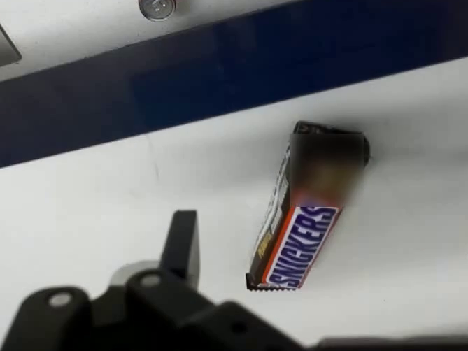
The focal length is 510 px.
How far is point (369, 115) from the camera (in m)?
0.21
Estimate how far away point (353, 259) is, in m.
0.29
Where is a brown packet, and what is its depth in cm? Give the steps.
Pixel: (307, 217)
Endpoints: (270, 199), (336, 220)
Size in the image = sqrt((336 - 270)**2 + (220 - 199)**2) = 69 px
Actual size ~ 3.1 cm
Depth = focal length * actual size / size in the image = 510 * 3.1 / 69 = 22.9 cm
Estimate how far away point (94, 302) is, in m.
0.12
